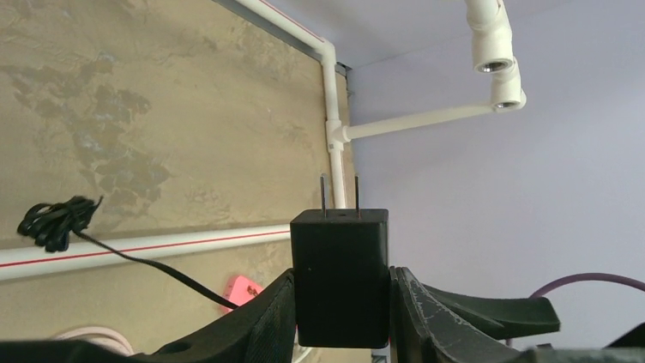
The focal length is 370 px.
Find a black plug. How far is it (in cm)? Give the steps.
Position in the image: (340, 236)
Edges: (294, 264), (387, 260)
Span in pixels = sqrt((387 - 294)^2 + (264 - 260)^2) = 93 px
Real span: about 3.2 cm
Depth = focal length * real span / span in pixels = 370 * 3.2 / 93 = 12.7 cm
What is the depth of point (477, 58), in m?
0.355
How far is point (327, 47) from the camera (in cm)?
77.7
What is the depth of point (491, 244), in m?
0.804
